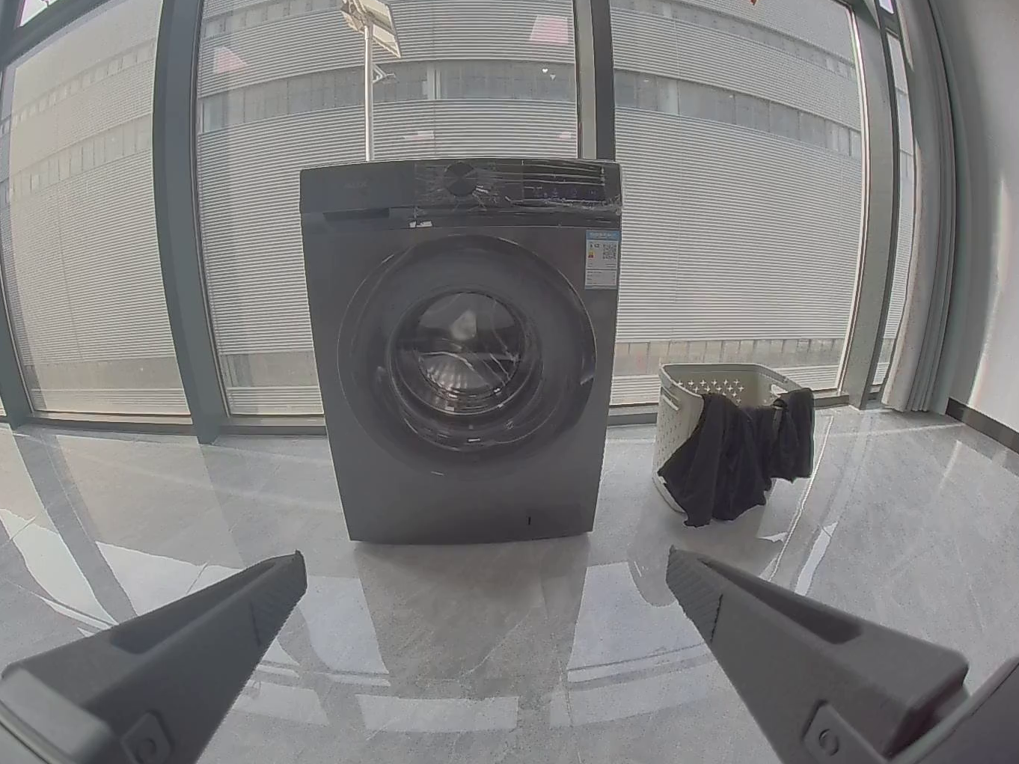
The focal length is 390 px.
Which lies at the greater depth: the white laundry basket near <750, 384> or the washing machine near <460, 280>? Tell me briefly. -> It's the white laundry basket.
Can I get the width of the washing machine near <460, 280>? Measure in centimetres. Tell me briefly. -> The washing machine near <460, 280>: about 57.1 cm.
